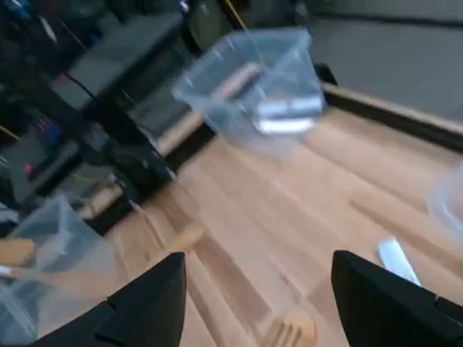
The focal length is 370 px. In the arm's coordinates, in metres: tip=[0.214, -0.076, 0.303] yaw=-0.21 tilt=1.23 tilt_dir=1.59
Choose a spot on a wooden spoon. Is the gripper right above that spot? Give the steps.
Wooden spoon: at (289, 341)
Where the gripper would land: below the picture
Error right in the picture ≈ -0.127 m
Error up in the picture ≈ 0.127 m
Picture right, in the arm's axes = (cos(yaw), sin(yaw)) = (cos(-0.21), sin(-0.21)) = (0.978, -0.208)
Picture up, in the arm's axes = (-sin(yaw), cos(yaw)) = (0.208, 0.978)
Move = error right × picture right + error up × picture up = -0.127 × (0.978, -0.208) + 0.127 × (0.208, 0.978) = (-0.098, 0.151) m
Goal = tip + move = (0.214, -0.076) + (-0.098, 0.151) = (0.116, 0.075) m
Length of the move = √((-0.098)² + 0.151²) = 0.180 m
Lined up (within 0.02 m)? 0.180 ≥ 0.02, so no
